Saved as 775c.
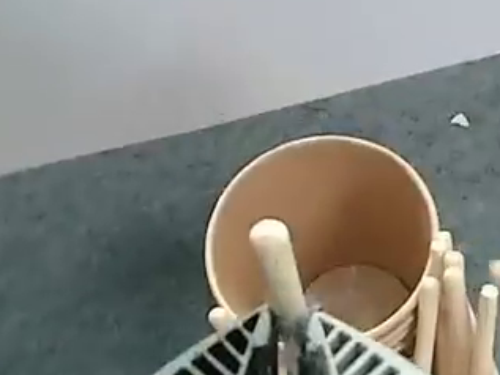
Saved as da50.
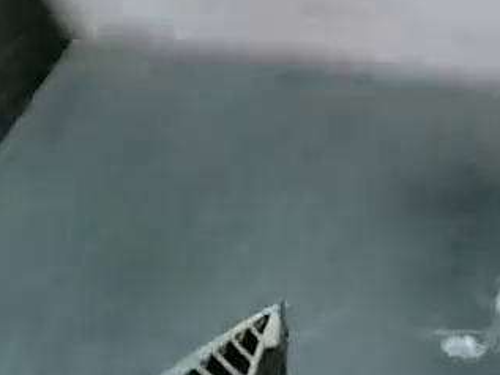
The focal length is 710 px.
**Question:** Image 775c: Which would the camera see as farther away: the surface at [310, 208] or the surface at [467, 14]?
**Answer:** the surface at [467, 14]

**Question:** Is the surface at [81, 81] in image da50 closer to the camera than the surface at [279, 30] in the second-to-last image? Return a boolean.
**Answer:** false

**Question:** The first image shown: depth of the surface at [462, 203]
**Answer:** 41.3 cm

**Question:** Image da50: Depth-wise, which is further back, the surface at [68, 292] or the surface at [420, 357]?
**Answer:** the surface at [68, 292]

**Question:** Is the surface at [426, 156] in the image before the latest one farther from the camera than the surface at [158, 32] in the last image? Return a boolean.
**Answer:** false

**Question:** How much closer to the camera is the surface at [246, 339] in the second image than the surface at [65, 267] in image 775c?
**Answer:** 34.6 cm

